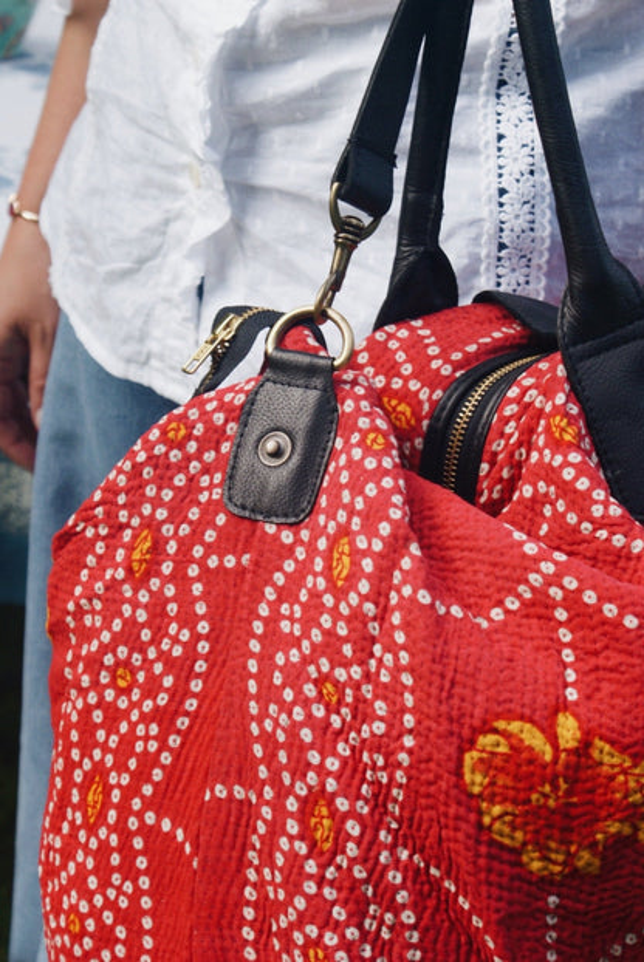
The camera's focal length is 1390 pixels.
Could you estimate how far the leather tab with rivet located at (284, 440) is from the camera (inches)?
It's 22.8 inches away.
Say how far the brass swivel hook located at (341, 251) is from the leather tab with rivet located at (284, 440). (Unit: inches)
About 3.3 inches.
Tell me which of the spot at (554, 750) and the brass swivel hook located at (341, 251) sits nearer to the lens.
The spot at (554, 750) is closer to the camera.
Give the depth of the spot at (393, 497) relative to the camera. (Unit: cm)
Maybe 54.6 centimeters.
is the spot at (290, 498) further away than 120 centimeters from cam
no
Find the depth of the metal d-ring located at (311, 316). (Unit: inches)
Roughly 23.5 inches from the viewpoint.
